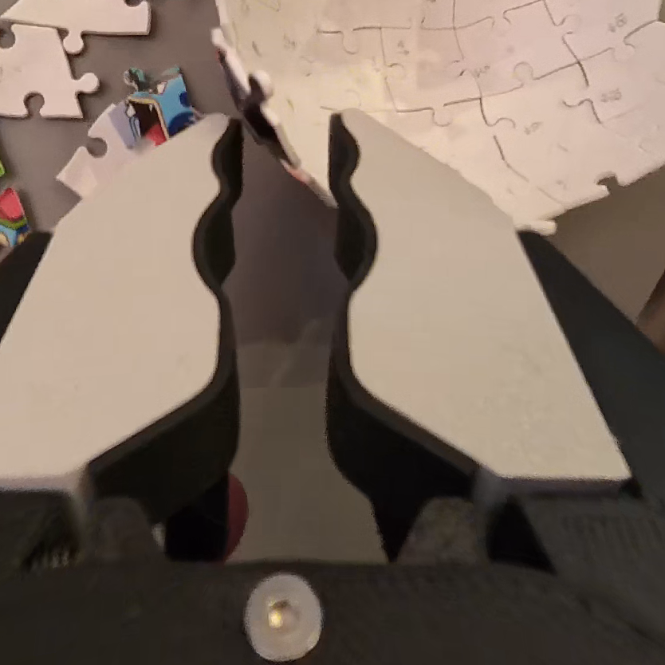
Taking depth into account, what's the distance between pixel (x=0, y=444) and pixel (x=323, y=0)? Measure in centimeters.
About 13.9cm
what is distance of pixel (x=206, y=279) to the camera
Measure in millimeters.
About 87mm
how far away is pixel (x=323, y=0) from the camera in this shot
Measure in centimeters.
About 15.7cm
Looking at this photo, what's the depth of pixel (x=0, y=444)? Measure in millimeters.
About 68mm
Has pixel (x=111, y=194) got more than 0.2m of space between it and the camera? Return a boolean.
False
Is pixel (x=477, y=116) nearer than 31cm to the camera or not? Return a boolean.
True
